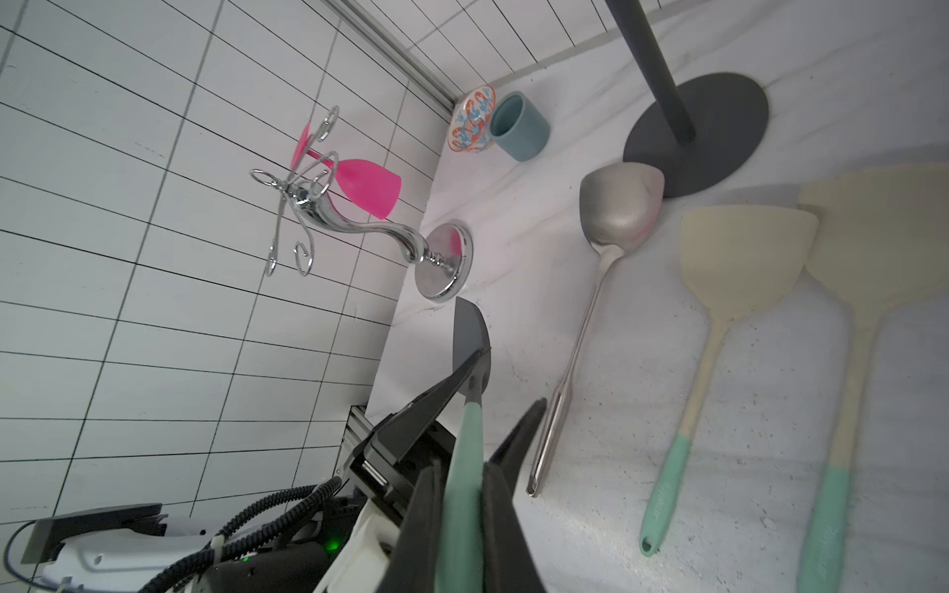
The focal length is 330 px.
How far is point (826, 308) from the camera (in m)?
0.274
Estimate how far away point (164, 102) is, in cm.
50.2
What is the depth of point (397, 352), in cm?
72.4
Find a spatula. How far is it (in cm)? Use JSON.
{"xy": [743, 245], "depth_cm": 29.7}
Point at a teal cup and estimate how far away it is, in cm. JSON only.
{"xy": [519, 124], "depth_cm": 49.7}
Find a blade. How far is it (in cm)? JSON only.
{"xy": [472, 340], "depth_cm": 23.1}
